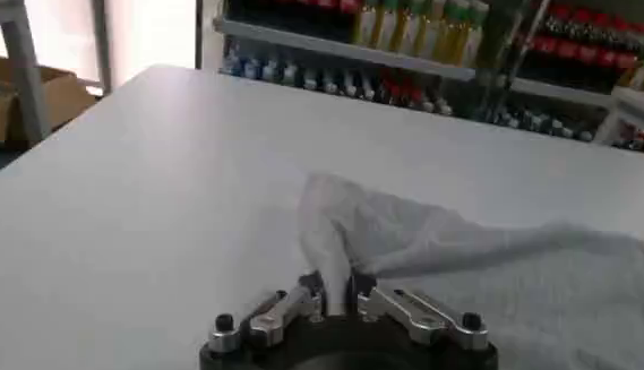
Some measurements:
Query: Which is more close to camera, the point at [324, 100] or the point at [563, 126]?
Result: the point at [324, 100]
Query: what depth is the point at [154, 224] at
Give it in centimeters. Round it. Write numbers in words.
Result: twenty-six centimetres
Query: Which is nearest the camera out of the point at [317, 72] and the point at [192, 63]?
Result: the point at [317, 72]
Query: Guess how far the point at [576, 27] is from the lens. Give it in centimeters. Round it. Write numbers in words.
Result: one hundred twenty-five centimetres
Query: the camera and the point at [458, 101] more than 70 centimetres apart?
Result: yes
